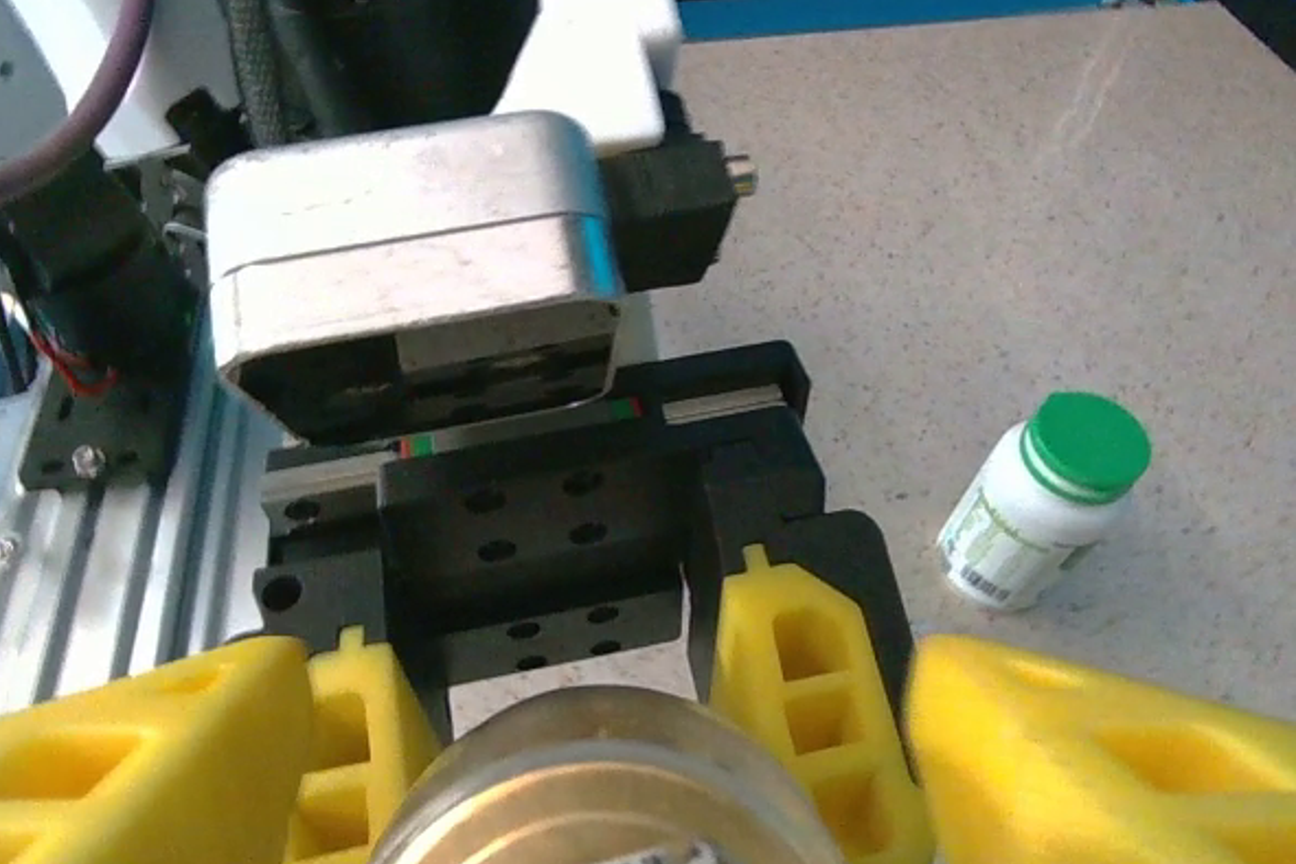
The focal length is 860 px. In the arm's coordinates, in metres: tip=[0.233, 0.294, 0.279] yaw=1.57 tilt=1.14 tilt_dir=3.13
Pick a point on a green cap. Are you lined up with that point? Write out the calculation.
Green cap: pixel (1093, 446)
Where the gripper would land if it went straight down: (610, 683)
Gap right in the picture ≈ 0.176 m
Gap up in the picture ≈ 0.134 m
Picture right, in the arm's axes = (cos(yaw), sin(yaw)) = (cos(1.57), sin(1.57)) = (0.001, 1.000)
Picture up, in the arm's axes = (-sin(yaw), cos(yaw)) = (-1.000, 0.001)
Move = gap right × picture right + gap up × picture up = 0.176 × (0.001, 1.000) + 0.134 × (-1.000, 0.001) = (-0.134, 0.176) m
New position = tip + move = (0.233, 0.294) + (-0.134, 0.176) = (0.099, 0.470) m
Distance to move = √((-0.134)² + 0.176²) = 0.221 m
Lined up (within 0.02 m)? 0.221 ≥ 0.02, so no
